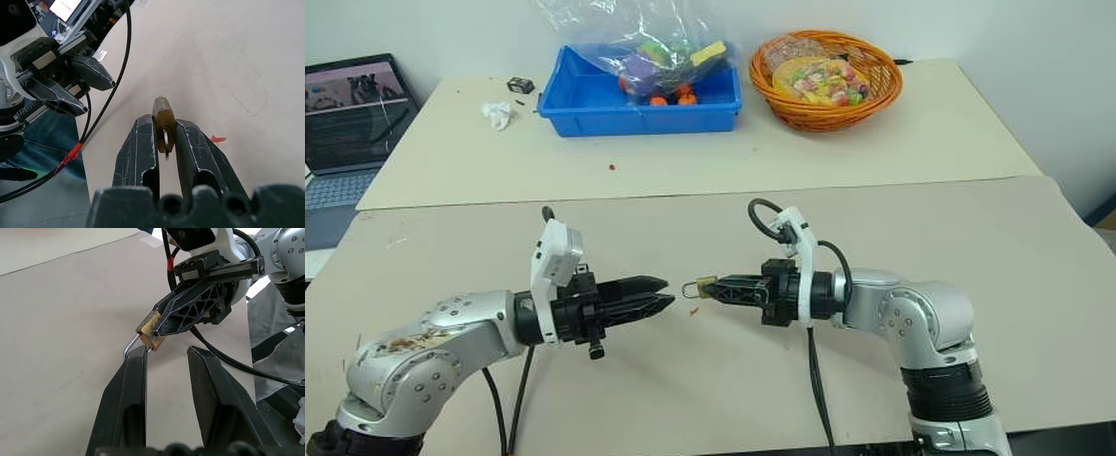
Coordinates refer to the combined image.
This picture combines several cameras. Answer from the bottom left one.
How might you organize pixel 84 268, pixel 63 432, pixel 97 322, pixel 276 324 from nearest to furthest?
pixel 63 432 < pixel 97 322 < pixel 84 268 < pixel 276 324

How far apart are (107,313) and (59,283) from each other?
0.091 meters

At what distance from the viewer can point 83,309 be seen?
0.252m

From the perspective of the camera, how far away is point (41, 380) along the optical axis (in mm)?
168

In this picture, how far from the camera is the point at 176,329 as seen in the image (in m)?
0.139

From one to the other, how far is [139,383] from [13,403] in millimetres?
138

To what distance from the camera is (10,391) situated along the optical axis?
15.3 cm

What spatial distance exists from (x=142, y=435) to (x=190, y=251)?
0.164 meters

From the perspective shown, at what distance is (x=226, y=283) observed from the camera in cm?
17.0

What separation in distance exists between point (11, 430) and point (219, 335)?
11.24 inches

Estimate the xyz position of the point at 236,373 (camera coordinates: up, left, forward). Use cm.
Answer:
(-4.3, -11.6, 25.7)

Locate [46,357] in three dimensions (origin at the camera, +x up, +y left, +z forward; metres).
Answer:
(-0.014, 0.105, 0.185)

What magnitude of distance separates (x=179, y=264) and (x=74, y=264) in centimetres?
23.1

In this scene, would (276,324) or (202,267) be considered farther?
(276,324)

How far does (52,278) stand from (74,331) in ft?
0.392

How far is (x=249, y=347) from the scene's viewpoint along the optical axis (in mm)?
315

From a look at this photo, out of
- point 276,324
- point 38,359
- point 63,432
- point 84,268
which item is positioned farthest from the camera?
point 276,324

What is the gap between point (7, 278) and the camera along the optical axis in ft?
0.815

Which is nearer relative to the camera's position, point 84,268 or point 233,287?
point 233,287

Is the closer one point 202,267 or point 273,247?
point 202,267

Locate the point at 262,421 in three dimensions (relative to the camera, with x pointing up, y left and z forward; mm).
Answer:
(-24, -34, 57)

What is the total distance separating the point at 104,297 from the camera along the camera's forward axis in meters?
0.286

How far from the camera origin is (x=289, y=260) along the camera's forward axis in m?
0.215
